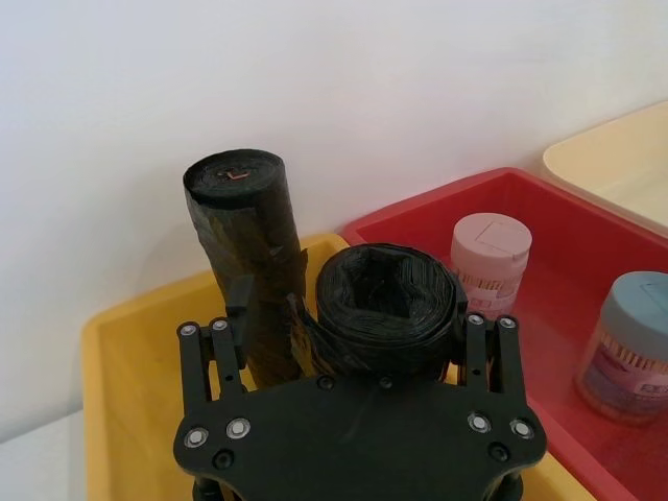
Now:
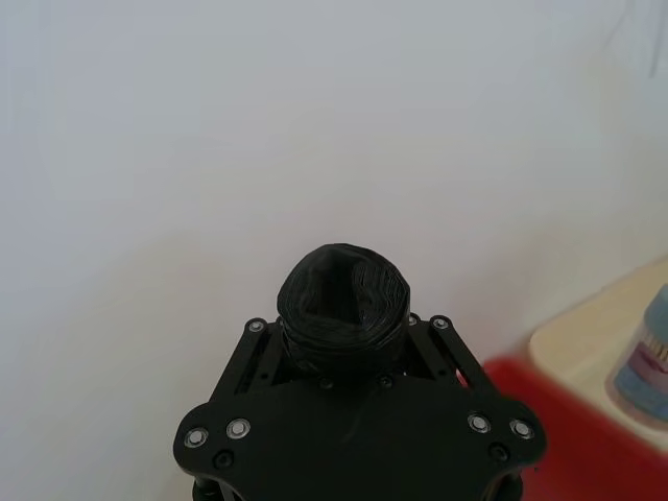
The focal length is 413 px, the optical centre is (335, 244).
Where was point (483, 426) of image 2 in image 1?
on the gripper
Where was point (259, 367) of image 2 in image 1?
on the gripper
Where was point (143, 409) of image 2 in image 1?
[60, 126]
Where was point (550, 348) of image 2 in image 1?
[554, 155]
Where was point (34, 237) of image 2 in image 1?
out of view
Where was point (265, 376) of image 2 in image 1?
on the gripper
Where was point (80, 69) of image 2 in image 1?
out of view
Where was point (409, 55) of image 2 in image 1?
out of view
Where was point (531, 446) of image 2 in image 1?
on the gripper
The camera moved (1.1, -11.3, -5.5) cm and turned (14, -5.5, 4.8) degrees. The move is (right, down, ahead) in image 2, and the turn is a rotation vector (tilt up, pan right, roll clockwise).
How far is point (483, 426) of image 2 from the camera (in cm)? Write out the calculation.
Same point in image 1: it moves with the camera, so can't triangulate
Depth ~ 11.0 cm
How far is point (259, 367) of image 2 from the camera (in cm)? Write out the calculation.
Same point in image 1: it moves with the camera, so can't triangulate
Depth ~ 14.0 cm
